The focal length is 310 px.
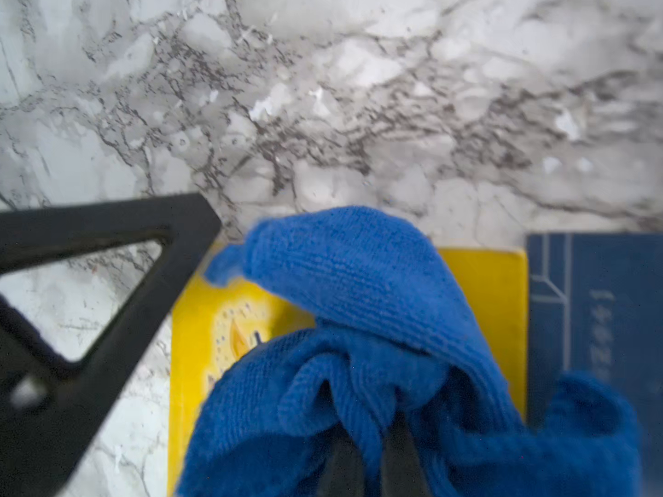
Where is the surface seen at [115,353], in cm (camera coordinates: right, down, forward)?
(-5.7, 2.6, 8.9)

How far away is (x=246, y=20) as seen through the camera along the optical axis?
138 mm

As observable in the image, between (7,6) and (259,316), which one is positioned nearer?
(259,316)

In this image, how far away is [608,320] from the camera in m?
0.081

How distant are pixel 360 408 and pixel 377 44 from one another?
11.3cm

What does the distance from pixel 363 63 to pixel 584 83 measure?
0.072 meters

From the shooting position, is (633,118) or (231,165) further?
(231,165)

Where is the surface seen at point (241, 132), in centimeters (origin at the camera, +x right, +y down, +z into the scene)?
(-3.9, -4.8, 14.1)

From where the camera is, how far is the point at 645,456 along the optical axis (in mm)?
78

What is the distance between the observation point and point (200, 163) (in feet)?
0.498

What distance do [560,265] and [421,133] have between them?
0.195 feet

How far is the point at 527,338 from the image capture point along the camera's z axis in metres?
0.089

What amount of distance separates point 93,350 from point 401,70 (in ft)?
0.403

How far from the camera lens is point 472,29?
97mm

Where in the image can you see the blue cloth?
(374,291)

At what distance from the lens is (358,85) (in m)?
0.116

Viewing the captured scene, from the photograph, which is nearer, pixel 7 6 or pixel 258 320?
pixel 258 320

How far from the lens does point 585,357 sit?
8.3cm
